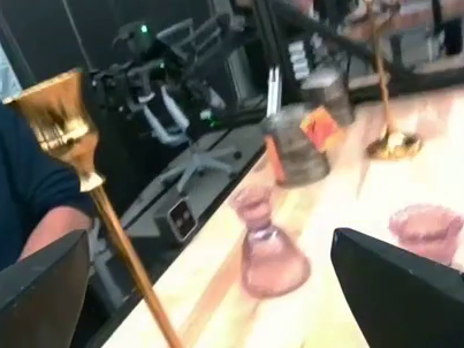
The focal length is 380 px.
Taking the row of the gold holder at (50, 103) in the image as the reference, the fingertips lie below it.
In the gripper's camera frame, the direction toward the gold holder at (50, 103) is up.
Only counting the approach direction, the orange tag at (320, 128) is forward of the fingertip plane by 375 mm.
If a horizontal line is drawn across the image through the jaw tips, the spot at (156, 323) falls below it.
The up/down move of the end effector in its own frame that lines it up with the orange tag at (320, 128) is 44 mm down.
